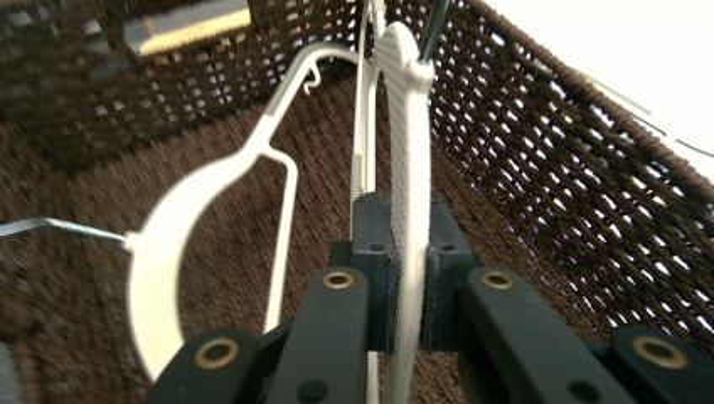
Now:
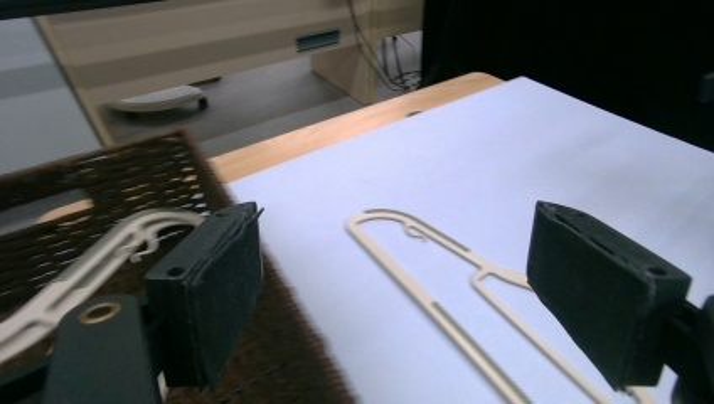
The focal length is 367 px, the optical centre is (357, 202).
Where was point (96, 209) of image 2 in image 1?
[252, 27]
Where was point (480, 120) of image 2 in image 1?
out of view
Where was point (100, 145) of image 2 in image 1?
out of view
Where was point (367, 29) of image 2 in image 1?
out of view
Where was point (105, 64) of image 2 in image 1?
out of view
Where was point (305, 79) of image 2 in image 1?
out of view
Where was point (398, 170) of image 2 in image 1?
[550, 19]
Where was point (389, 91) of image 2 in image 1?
out of view
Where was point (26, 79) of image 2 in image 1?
out of view
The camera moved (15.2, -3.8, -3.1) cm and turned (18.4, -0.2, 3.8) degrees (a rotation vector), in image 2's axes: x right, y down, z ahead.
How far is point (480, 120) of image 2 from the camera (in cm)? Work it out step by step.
Match in image 1: out of view, so can't triangulate
Depth ≈ 57.8 cm
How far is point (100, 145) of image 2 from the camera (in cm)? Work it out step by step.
Match in image 1: out of view, so can't triangulate
Depth ≈ 126.4 cm
